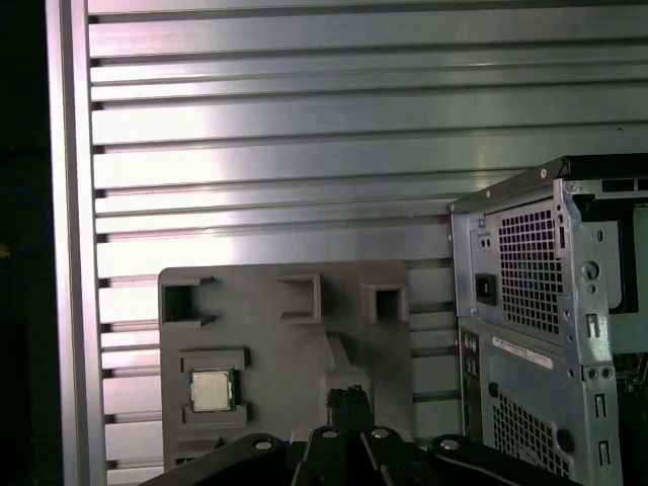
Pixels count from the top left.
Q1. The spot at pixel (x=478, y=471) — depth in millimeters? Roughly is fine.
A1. 94

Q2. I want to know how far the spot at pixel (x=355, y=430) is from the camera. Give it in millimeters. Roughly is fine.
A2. 123

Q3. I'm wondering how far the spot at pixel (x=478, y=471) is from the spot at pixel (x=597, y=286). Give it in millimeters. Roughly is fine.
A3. 141

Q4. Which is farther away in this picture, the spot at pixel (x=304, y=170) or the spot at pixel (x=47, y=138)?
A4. spot at pixel (x=47, y=138)

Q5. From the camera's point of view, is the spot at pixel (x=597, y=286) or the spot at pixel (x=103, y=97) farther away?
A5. spot at pixel (x=103, y=97)

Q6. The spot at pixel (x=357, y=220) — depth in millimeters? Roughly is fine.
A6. 363

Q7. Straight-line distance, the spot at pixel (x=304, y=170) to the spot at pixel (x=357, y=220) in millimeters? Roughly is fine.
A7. 66

